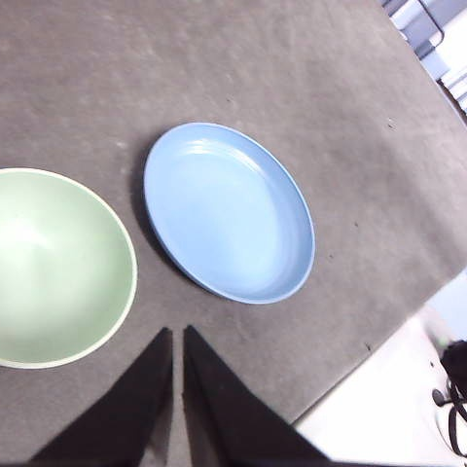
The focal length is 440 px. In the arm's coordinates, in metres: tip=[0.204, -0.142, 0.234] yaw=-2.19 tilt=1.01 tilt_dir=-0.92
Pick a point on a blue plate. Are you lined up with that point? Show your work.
Blue plate: at (231, 218)
Spot straight below the gripper: (35, 447)
Offset right in the picture ≈ 0.154 m
Offset up in the picture ≈ 0.219 m
Picture right, in the arm's axes = (cos(yaw), sin(yaw)) = (cos(-2.19), sin(-2.19)) = (-0.580, -0.814)
Picture up, in the arm's axes = (-sin(yaw), cos(yaw)) = (0.814, -0.580)
Move = offset right × picture right + offset up × picture up = 0.154 × (-0.580, -0.814) + 0.219 × (0.814, -0.580) = (0.089, -0.252) m
Goal = tip + move = (0.204, -0.142) + (0.089, -0.252) = (0.293, -0.394) m
Distance to move = √(0.089² + (-0.252)²) = 0.267 m
Lined up (within 0.02 m)? 0.267 ≥ 0.02, so no
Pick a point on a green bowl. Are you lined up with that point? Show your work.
Green bowl: at (25, 262)
Spot straight below the gripper: (35, 447)
Offset right in the picture ≈ -0.032 m
Offset up in the picture ≈ 0.124 m
Picture right, in the arm's axes = (cos(yaw), sin(yaw)) = (cos(-2.19), sin(-2.19)) = (-0.580, -0.814)
Picture up, in the arm's axes = (-sin(yaw), cos(yaw)) = (0.814, -0.580)
Move = offset right × picture right + offset up × picture up = -0.032 × (-0.580, -0.814) + 0.124 × (0.814, -0.580) = (0.119, -0.046) m
Goal = tip + move = (0.204, -0.142) + (0.119, -0.046) = (0.323, -0.188) m
Distance to move = √(0.119² + (-0.046)²) = 0.128 m
Lined up (within 0.02 m)? 0.128 ≥ 0.02, so no
